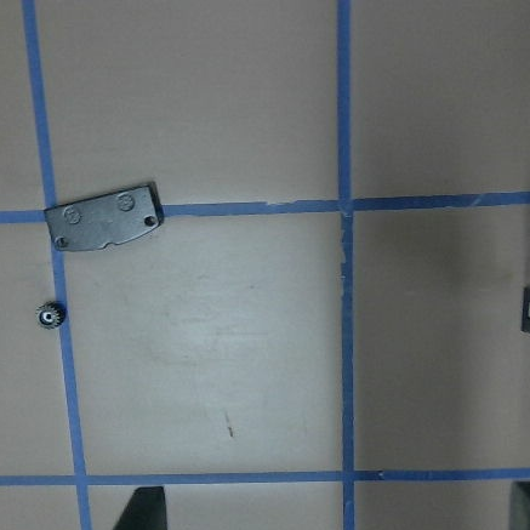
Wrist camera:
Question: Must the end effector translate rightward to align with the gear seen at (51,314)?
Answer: no

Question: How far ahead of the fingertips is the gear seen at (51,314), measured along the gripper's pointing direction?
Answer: ~31.0cm

